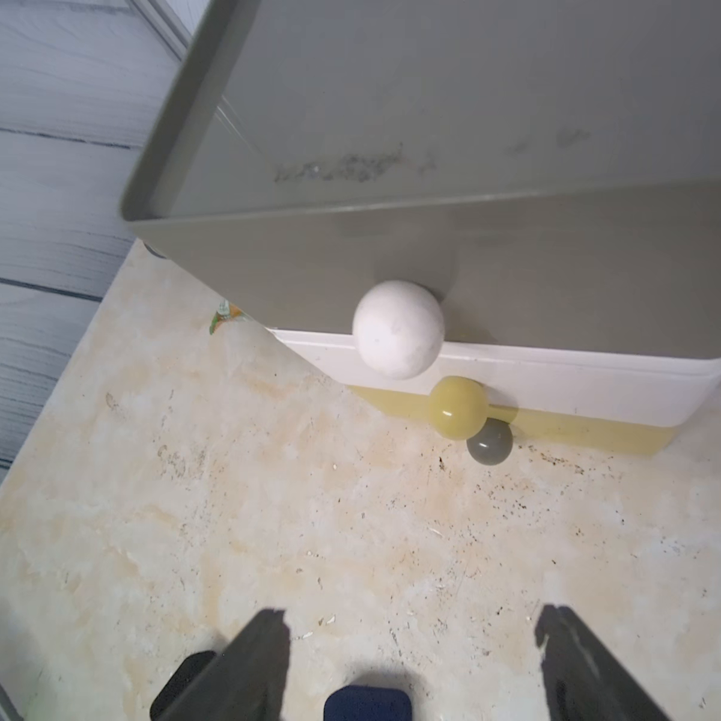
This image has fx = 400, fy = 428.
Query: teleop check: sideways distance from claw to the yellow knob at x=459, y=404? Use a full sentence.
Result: The left-right offset of the yellow knob at x=459, y=404 with respect to the end effector is 1.9cm to the right.
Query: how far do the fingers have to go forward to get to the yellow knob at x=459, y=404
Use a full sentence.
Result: Along the gripper's pointing direction, the yellow knob at x=459, y=404 lies ahead of the fingertips by 10.0cm.
